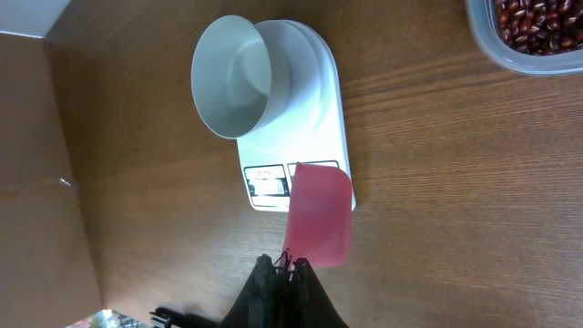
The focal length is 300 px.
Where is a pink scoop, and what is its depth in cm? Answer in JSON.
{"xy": [316, 241], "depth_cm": 10.7}
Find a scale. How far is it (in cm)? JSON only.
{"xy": [302, 138], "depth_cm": 32.7}
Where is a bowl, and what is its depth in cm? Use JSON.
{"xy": [240, 71], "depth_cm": 34.6}
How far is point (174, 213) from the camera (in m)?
0.562
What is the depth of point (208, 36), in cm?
31.2
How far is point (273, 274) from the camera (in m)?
0.078
